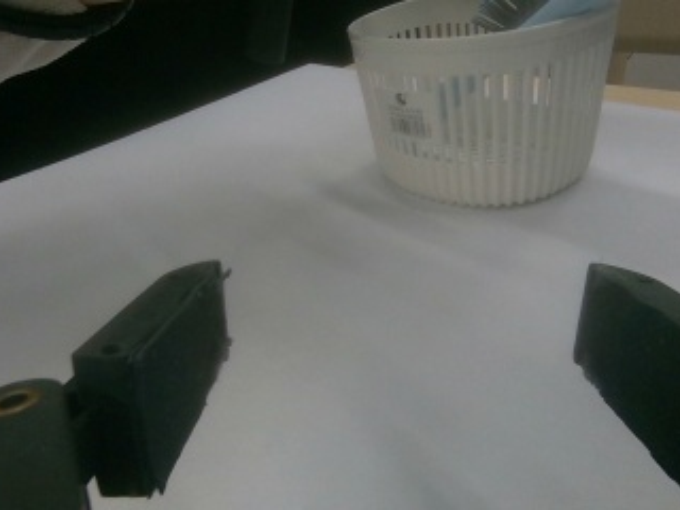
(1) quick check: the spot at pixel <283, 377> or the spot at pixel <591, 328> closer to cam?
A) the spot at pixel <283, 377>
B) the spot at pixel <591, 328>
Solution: B)
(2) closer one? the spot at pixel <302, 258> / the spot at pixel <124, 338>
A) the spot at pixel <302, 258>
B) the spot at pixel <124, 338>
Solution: B)
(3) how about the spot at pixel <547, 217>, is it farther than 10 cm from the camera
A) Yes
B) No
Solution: A)
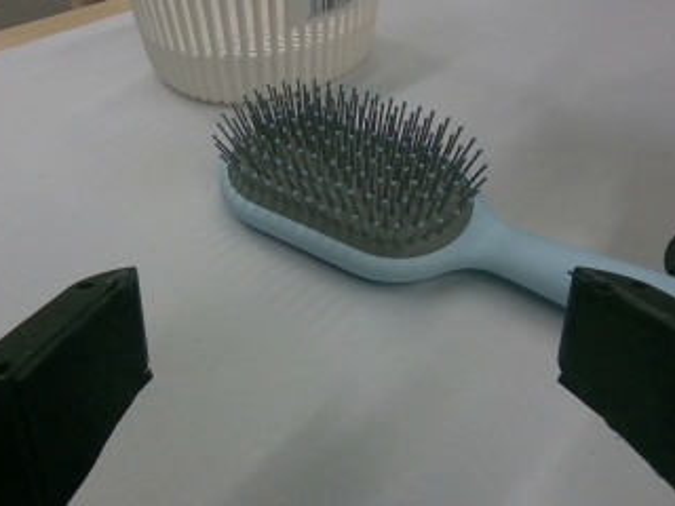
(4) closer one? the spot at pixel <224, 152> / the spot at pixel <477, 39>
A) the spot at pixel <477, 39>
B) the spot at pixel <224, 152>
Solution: B)
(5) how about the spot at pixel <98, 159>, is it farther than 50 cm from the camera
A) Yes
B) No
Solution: B)
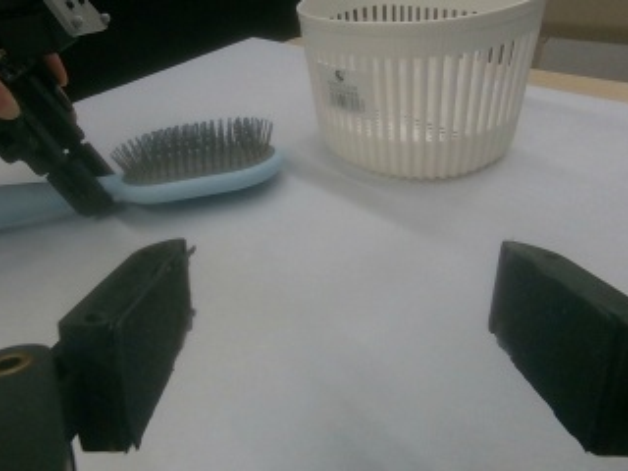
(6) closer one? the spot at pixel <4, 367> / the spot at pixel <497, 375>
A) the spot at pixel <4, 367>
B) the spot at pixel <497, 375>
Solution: A)
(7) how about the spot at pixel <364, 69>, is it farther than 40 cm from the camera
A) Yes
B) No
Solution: B)
